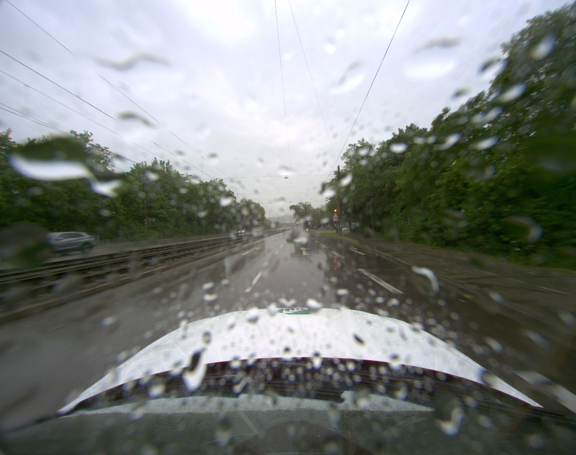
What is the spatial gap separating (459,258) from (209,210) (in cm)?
6259

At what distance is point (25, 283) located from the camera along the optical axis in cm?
579

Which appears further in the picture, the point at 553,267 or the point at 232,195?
the point at 232,195

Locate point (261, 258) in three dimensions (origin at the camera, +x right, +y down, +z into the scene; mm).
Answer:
(-1535, 1627, 10834)

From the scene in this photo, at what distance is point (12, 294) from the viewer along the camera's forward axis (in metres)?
5.31

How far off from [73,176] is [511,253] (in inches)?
1567

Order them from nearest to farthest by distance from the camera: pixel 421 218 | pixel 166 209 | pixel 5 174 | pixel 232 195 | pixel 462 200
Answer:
pixel 462 200 < pixel 421 218 < pixel 5 174 < pixel 166 209 < pixel 232 195

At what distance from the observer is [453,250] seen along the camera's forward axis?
11.6 m

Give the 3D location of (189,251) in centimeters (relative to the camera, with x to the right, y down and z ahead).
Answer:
(-707, 171, 1481)

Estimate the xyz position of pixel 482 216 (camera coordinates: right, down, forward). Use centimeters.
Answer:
(789, -38, 893)

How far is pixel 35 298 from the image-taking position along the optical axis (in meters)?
4.70

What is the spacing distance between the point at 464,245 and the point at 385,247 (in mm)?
4605

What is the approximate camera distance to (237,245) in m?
18.1

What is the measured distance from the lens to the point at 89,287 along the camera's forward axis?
564cm

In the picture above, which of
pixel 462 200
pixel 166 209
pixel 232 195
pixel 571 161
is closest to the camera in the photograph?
pixel 571 161

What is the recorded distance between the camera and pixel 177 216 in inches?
1814

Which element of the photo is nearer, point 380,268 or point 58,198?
point 380,268

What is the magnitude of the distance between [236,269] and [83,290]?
13.8ft

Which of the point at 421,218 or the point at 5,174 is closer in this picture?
the point at 421,218

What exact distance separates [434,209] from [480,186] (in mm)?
5057

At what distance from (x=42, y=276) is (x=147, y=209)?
3977 cm

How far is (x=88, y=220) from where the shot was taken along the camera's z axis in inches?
1022

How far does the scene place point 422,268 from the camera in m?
7.48
